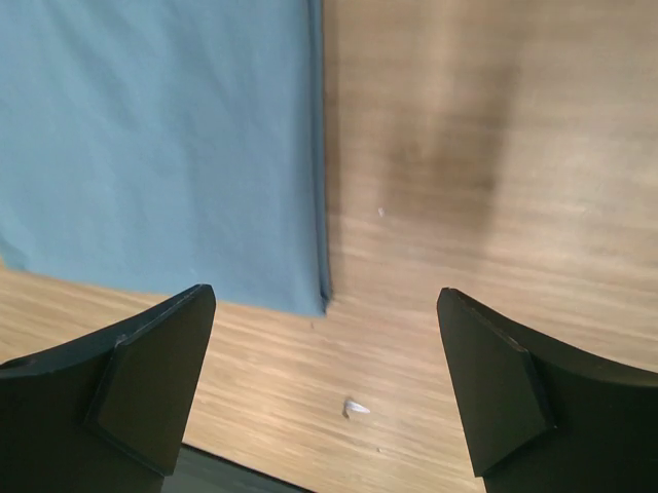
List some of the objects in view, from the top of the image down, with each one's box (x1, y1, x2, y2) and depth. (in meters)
1. blue folded cloth: [0, 0, 330, 315], 0.222 m
2. small white scrap: [342, 399, 370, 419], 0.252 m

